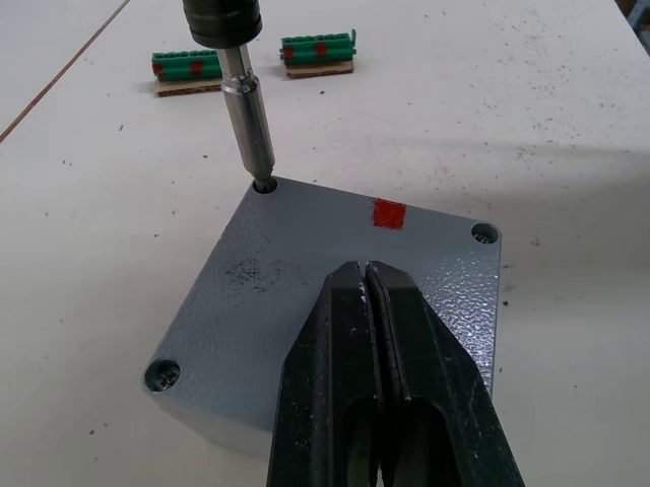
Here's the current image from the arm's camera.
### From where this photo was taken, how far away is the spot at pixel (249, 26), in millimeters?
It's roughly 81 mm from the lens.

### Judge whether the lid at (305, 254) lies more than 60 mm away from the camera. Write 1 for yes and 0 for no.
1

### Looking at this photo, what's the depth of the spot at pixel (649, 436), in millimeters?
About 137 mm from the camera.

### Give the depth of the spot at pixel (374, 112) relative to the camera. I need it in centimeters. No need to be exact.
The depth is 24 cm.

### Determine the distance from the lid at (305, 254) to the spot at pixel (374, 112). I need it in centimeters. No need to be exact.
~16 cm

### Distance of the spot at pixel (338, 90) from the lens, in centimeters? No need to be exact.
Close to 25 cm.

